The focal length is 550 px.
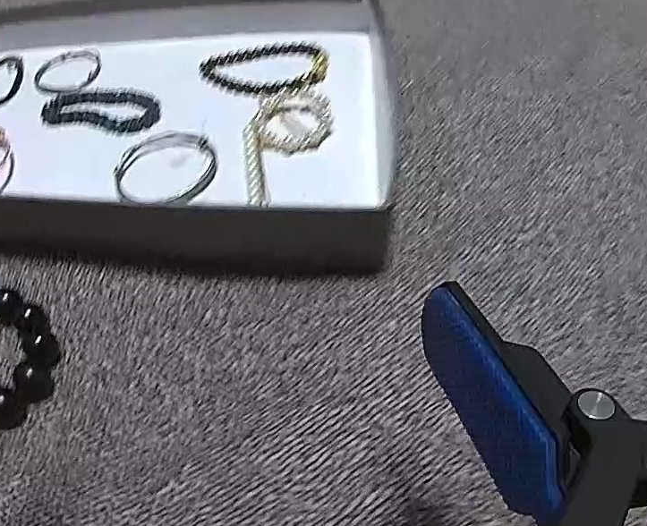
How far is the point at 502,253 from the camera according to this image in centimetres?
22.0

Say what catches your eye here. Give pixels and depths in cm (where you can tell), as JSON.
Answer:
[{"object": "black large-bead bracelet", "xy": [33, 360]}, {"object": "shallow grey tray", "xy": [114, 226], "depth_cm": 20.5}]

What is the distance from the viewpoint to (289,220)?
196mm

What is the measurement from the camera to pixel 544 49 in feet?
1.05

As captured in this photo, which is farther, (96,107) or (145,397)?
(96,107)

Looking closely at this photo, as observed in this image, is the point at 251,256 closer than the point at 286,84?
Yes

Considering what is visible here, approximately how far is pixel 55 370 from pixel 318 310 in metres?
0.10

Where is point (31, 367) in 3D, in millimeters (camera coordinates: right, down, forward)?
(-103, 43, 180)

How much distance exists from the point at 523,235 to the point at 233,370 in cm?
13.0

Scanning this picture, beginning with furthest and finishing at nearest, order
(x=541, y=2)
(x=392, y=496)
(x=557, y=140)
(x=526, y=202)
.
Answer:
1. (x=541, y=2)
2. (x=557, y=140)
3. (x=526, y=202)
4. (x=392, y=496)

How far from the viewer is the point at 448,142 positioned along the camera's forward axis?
10.47 inches

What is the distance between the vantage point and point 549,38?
0.33 metres

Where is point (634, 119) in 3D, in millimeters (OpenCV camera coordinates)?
(183, -69, 274)

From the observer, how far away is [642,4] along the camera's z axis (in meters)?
0.36

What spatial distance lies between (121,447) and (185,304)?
0.208 feet

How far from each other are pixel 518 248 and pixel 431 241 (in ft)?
0.12

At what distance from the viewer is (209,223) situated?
0.654ft

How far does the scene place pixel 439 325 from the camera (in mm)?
115
